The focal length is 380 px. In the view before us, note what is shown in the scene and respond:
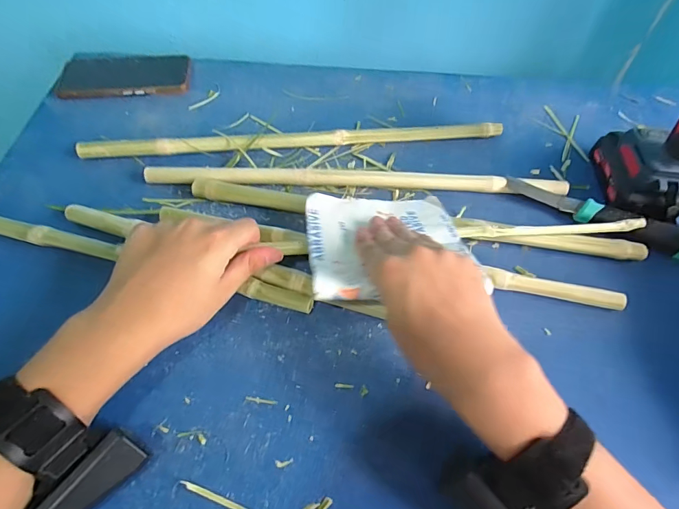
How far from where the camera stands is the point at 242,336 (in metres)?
0.340

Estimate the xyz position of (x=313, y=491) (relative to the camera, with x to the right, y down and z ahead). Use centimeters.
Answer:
(-1.8, 17.1, 27.4)

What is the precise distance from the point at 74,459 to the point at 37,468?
1.8 centimetres

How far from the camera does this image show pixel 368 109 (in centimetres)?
51.9

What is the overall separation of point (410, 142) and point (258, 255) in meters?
0.260

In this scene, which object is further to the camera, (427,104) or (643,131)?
(427,104)

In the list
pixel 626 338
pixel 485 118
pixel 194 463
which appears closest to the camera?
pixel 194 463

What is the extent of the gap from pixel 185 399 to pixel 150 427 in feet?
0.096

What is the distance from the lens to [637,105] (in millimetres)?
547

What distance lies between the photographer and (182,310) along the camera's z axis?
289mm

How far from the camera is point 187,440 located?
0.291m

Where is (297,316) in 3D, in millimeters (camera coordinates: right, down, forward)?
(-38, 56, 349)

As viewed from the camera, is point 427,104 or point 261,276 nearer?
point 261,276

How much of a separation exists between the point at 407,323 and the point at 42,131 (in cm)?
49.2

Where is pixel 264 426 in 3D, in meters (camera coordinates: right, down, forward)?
(-0.057, 0.134, 0.298)

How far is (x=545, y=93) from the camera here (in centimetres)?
56.2

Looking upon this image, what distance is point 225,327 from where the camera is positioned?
345 millimetres

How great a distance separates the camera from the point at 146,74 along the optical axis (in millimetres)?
567

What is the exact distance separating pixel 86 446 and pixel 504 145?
0.518 metres

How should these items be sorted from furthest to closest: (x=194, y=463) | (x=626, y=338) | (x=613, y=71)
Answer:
(x=613, y=71)
(x=626, y=338)
(x=194, y=463)

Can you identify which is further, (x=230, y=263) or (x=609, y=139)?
(x=609, y=139)

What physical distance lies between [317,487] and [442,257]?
0.190m

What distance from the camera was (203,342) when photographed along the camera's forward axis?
13.16 inches
